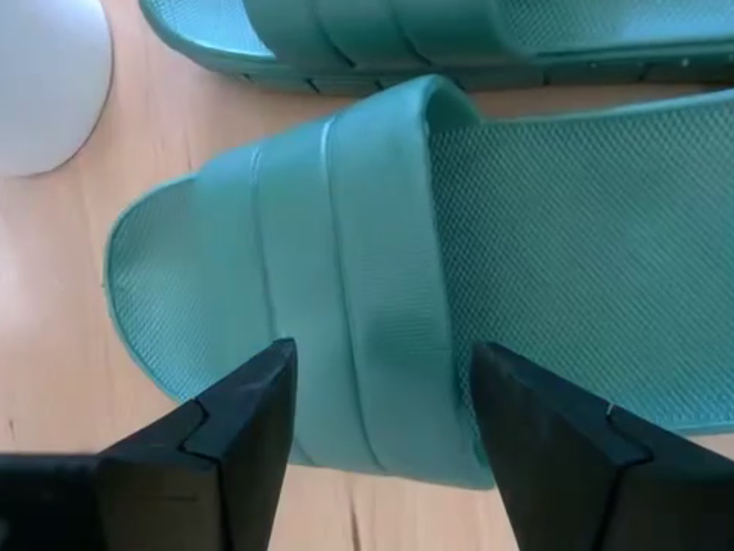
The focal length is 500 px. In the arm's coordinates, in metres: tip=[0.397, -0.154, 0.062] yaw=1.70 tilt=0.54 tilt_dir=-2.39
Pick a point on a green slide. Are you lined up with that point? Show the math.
Green slide: pixel (350, 291)
Going straight down, the gripper lands at: (393, 364)
Gap right in the image ≈ -0.010 m
Gap up in the image ≈ 0.017 m
Image right, in the arm's axes = (cos(yaw), sin(yaw)) = (cos(1.70), sin(1.70)) = (-0.129, 0.992)
Image up, in the arm's axes = (-sin(yaw), cos(yaw)) = (-0.992, -0.129)
Move = gap right · image right + gap up · image up = -0.010 · (-0.129, 0.992) + 0.017 · (-0.992, -0.129) = (-0.016, -0.012) m
Goal = tip + move = (0.397, -0.154) + (-0.016, -0.012) = (0.381, -0.166) m
Distance to move = √((-0.016)² + (-0.012)²) = 0.02000 m
Lined up (within 0.02 m)? 0.02000 ≥ 0.02, so no
